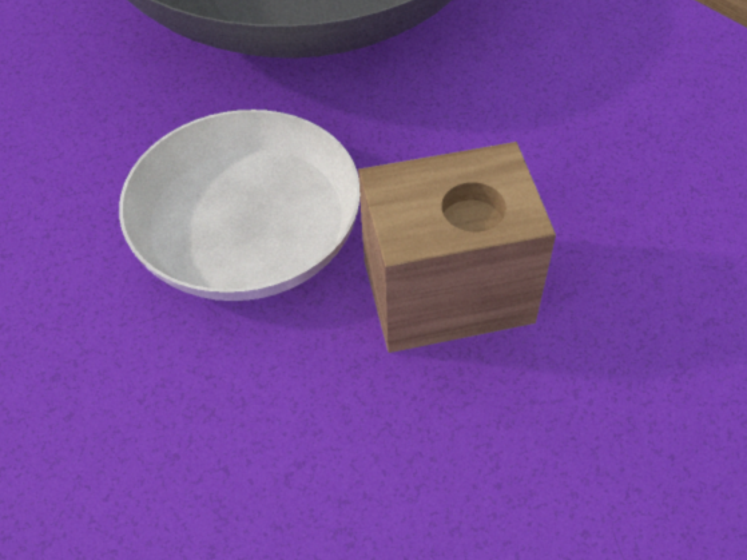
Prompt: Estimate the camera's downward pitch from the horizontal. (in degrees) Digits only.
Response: 54

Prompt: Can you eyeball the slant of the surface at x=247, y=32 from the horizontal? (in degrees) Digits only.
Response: 84

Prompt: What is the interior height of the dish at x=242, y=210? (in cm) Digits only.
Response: 1.6

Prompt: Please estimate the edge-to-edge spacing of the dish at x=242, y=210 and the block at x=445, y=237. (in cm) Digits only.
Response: 0.6

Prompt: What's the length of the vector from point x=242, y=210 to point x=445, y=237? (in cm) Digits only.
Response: 11.6

